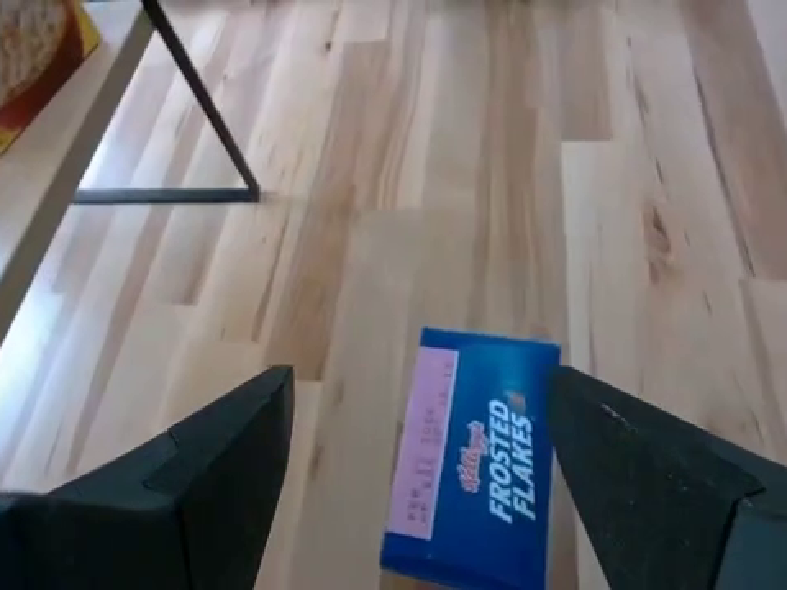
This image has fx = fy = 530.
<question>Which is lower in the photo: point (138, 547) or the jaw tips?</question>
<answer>point (138, 547)</answer>
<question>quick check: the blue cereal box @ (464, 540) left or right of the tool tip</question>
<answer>right</answer>
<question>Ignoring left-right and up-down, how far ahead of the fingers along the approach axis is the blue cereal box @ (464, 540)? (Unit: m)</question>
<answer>0.012</answer>
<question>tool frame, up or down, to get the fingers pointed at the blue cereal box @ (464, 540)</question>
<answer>down</answer>
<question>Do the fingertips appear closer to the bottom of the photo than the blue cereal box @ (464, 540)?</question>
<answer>no</answer>
